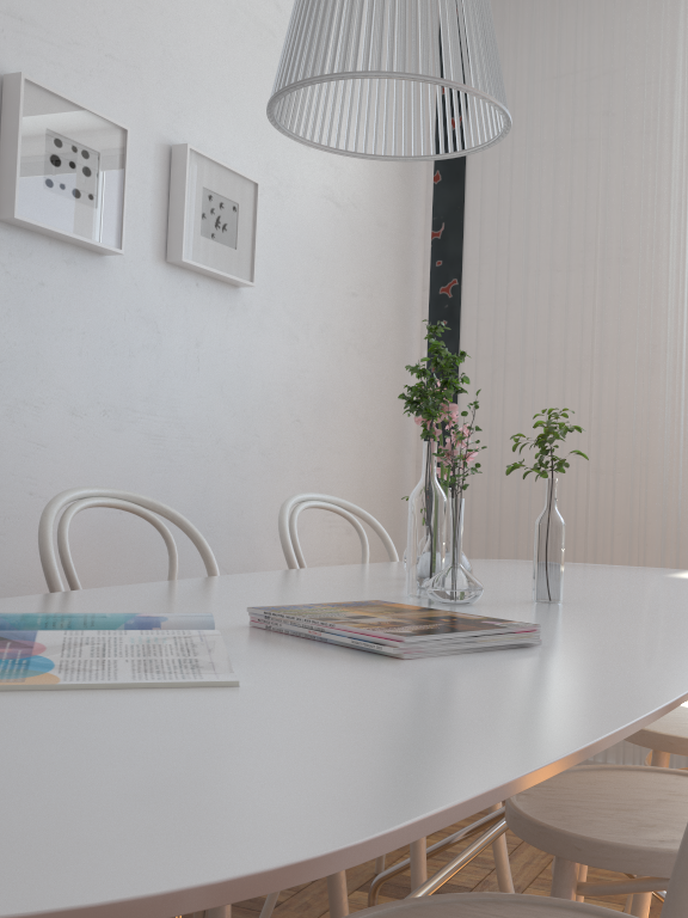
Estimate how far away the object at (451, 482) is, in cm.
177.6
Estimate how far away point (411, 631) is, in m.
1.15
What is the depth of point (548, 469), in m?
1.55
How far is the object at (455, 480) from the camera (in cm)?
151.5
